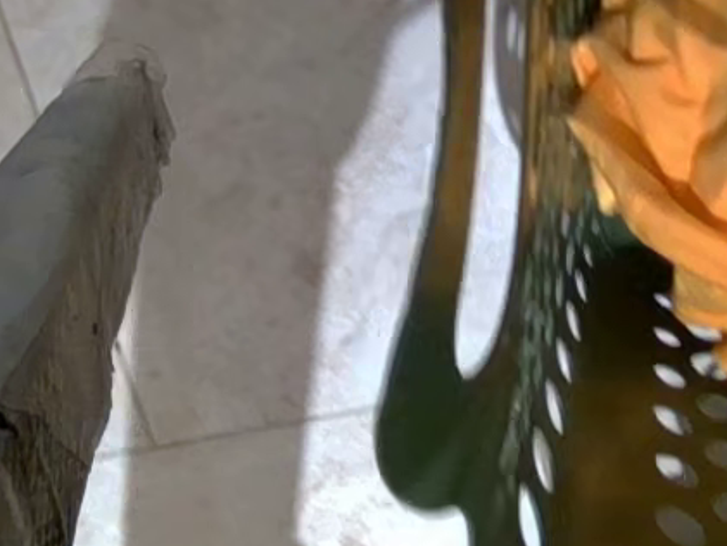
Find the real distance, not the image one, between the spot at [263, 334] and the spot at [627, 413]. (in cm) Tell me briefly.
approx 28.3 cm
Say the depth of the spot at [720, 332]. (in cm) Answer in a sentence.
It's about 44.0 cm away.
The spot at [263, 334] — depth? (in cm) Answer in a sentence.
It's roughly 65.1 cm from the lens.
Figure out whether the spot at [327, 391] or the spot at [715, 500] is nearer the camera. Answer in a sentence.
The spot at [715, 500] is nearer.
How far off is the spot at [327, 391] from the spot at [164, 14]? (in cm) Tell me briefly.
Looks like 23.1 cm.
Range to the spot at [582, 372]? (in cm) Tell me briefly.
Depth: 42.8 cm.
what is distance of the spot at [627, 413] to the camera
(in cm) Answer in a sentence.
It's about 41.5 cm away.
